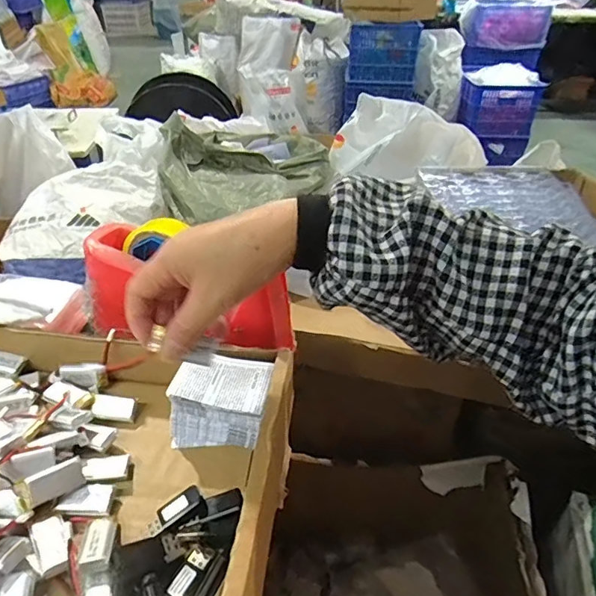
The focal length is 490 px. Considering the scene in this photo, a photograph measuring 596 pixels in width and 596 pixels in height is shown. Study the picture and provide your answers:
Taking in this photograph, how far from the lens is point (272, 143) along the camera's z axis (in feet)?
5.247

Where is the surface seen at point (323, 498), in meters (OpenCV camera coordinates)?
(0.049, 0.381, 0.948)

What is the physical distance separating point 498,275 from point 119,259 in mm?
319

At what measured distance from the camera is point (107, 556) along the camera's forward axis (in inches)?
11.78

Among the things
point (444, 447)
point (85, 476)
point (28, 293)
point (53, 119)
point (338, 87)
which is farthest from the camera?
point (338, 87)

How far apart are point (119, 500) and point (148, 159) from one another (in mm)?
1372

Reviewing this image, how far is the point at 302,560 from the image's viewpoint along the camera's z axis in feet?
3.193

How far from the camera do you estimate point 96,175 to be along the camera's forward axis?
1.212m

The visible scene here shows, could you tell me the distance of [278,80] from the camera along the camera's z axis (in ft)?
8.186

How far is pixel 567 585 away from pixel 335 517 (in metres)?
0.385

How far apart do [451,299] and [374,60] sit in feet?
8.413

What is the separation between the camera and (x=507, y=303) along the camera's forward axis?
0.286m

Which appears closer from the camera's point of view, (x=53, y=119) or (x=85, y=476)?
(x=85, y=476)

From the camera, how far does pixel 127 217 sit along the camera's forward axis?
1.180 metres

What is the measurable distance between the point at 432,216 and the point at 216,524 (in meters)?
0.242

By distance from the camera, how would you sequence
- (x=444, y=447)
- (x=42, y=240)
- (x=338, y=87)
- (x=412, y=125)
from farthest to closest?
(x=338, y=87), (x=412, y=125), (x=42, y=240), (x=444, y=447)

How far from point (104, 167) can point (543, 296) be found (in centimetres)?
118.3

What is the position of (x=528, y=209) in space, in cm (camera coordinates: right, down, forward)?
(40.5, -15.7, 85.7)

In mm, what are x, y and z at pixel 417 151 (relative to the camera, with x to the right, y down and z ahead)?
(343, -420, 1380)

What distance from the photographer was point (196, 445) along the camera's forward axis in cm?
38.5

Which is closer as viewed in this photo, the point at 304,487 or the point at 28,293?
the point at 28,293

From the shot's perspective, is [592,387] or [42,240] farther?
[42,240]

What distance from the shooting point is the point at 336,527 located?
961 millimetres
